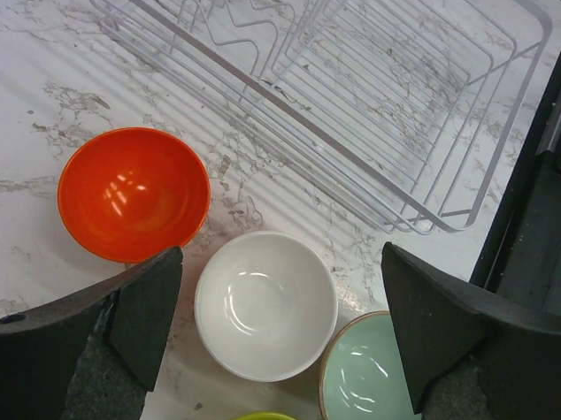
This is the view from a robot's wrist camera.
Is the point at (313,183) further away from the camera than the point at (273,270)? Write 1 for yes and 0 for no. 1
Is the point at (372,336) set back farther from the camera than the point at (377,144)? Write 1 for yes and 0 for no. 0
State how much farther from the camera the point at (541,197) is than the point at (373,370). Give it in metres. Depth difference is 0.144 m.
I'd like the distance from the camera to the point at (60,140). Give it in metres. Roughly 0.324 m.
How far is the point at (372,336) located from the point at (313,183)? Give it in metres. ~0.165 m
